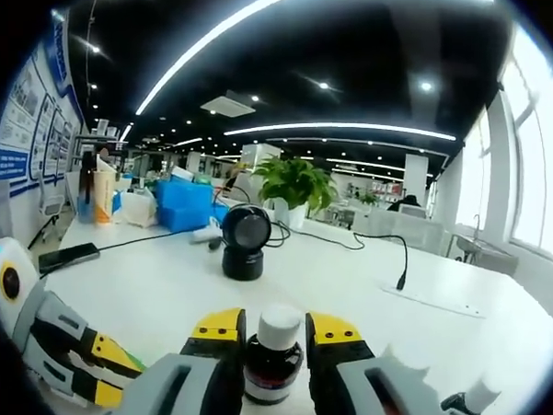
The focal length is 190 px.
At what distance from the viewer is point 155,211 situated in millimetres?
544

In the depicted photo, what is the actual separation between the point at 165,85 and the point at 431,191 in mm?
7460

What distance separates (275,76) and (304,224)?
9.677ft

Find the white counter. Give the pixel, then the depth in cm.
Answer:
(347,277), 41.1 cm

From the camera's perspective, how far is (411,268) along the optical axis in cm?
49.6

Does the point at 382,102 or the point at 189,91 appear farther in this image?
the point at 189,91

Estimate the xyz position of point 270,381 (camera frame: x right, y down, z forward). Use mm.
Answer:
(-5, 113, 89)

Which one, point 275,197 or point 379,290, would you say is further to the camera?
point 275,197

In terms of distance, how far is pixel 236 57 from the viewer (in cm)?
232.9

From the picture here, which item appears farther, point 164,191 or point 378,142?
point 378,142

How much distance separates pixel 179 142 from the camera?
5.298 metres

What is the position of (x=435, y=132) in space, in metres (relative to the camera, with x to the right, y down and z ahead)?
(2.995, -1.487, 2.573)

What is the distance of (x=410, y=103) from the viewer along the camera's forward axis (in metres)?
2.347

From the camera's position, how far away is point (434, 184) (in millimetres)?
4552

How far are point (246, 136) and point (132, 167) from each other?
13.434ft

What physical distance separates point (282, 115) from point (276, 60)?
1845mm

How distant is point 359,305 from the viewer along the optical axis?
0.965 feet

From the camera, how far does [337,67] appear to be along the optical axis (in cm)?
221.2
